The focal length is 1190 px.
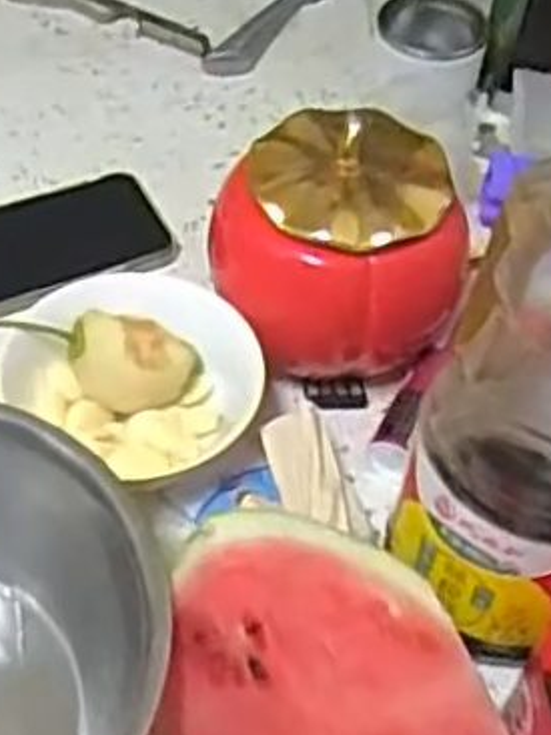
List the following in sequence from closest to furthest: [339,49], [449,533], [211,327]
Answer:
[449,533] < [211,327] < [339,49]

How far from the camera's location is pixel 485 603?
49.0 cm

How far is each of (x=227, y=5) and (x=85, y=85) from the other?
0.461 ft

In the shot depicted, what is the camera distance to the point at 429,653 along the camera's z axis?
454mm

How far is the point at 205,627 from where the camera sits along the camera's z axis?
436mm

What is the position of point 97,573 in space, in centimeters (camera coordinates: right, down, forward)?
(-7.6, 8.8, 50.2)

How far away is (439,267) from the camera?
22.26 inches

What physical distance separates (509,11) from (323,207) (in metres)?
0.289

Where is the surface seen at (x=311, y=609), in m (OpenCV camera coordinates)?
(0.012, 0.087, 0.429)

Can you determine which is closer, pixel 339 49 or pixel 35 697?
pixel 35 697

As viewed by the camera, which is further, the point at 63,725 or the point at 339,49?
the point at 339,49

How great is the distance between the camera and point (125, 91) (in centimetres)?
77.5

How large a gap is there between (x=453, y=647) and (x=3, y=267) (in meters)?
0.341

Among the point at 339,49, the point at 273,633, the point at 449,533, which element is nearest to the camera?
the point at 273,633

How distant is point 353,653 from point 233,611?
0.045 metres

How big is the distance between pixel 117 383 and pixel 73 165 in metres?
0.209

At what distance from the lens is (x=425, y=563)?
49.7 centimetres

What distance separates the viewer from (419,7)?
77.3 centimetres

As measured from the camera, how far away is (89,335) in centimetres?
55.2

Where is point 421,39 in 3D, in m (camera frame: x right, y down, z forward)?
(0.094, -0.214, 0.785)

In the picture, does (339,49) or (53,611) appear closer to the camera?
(53,611)

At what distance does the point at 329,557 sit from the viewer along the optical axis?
0.452 m

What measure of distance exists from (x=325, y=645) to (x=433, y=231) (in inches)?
8.53
